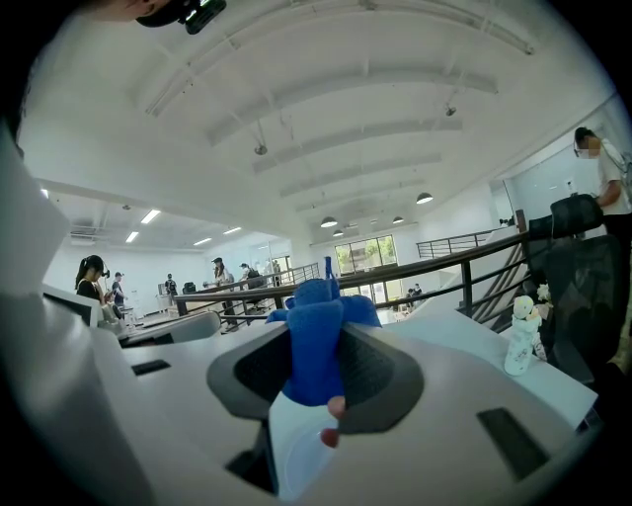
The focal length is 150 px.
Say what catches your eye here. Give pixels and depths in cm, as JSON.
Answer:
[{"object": "blue cloth", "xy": [314, 335], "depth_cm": 8.7}]

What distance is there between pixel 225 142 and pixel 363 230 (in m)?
6.321

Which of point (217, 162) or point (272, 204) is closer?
point (217, 162)

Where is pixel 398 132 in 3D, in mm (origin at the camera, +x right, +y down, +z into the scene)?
(1969, -2698, 2796)

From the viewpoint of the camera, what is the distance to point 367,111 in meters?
2.364

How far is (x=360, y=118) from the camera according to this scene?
255.4cm

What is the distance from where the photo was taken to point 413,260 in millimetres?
6618

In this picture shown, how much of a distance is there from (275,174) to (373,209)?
4615 mm

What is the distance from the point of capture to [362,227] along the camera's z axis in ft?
22.728

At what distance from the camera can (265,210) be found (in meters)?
4.207

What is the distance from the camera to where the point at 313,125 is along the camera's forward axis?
2638mm

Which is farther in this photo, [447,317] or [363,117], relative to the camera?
[363,117]

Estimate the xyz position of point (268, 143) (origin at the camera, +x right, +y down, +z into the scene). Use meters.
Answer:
(-1.103, -2.290, 2.891)

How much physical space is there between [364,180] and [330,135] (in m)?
2.385

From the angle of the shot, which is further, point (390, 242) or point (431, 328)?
point (390, 242)

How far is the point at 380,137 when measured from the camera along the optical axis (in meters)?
3.098

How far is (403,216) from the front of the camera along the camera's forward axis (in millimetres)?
6419

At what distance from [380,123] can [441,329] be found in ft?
13.111
